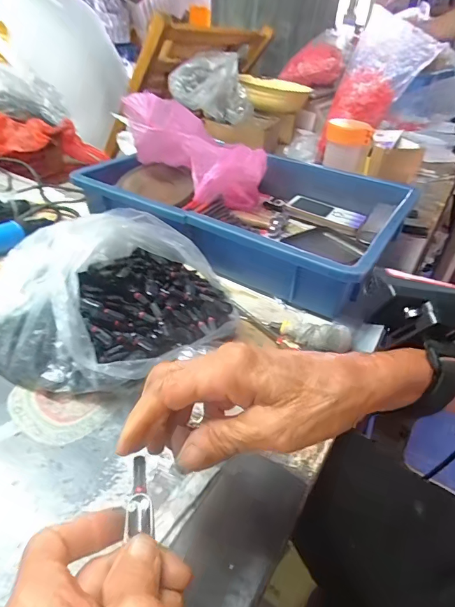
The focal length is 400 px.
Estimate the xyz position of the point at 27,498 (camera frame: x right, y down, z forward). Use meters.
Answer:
(-0.141, 0.137, 0.280)

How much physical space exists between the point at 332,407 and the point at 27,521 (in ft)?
0.731

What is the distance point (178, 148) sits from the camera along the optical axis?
1.810ft

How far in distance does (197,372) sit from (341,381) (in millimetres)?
71

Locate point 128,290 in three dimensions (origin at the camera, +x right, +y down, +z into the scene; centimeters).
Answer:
(-10.2, -1.3, 41.0)

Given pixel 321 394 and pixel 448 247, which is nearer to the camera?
pixel 321 394

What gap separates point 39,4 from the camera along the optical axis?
124.9 cm

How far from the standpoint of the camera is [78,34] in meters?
1.307

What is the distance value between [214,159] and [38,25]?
119.7 centimetres

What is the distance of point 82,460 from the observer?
304 mm

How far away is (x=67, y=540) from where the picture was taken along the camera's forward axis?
174mm

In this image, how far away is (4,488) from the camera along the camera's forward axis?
0.285 metres

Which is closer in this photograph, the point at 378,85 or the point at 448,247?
the point at 378,85

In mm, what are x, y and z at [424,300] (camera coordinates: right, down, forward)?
(116, -2, 235)

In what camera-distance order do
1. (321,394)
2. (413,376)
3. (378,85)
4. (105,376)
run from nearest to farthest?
(321,394) → (413,376) → (105,376) → (378,85)

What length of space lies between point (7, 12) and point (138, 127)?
1.167 m

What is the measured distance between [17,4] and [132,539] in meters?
1.620

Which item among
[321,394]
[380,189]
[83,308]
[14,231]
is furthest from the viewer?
[380,189]

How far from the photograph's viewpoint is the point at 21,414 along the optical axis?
12.97 inches

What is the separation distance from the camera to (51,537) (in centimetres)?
16.8

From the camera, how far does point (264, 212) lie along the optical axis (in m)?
0.661

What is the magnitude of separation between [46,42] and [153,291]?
1359 mm

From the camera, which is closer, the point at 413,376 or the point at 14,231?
the point at 413,376
